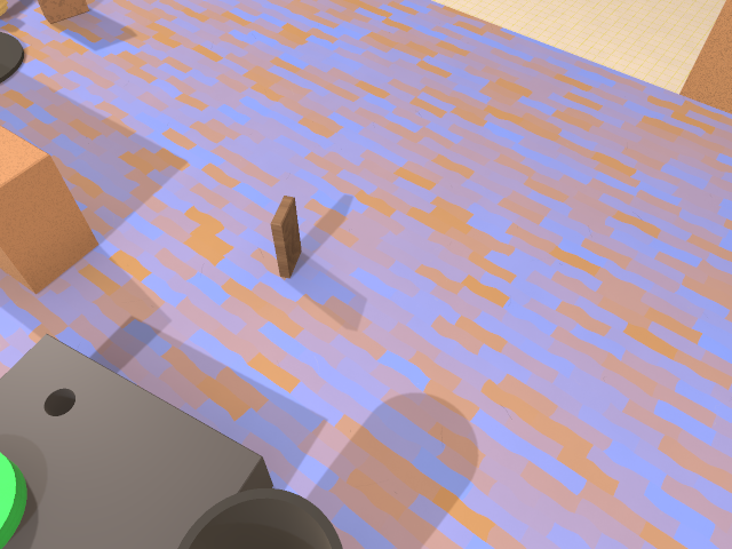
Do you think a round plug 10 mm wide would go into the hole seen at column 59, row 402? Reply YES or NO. YES.
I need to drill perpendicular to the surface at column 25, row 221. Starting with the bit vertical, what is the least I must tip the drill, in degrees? 90
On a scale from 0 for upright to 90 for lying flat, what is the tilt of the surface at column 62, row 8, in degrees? 0
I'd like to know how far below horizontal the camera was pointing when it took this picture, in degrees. 53
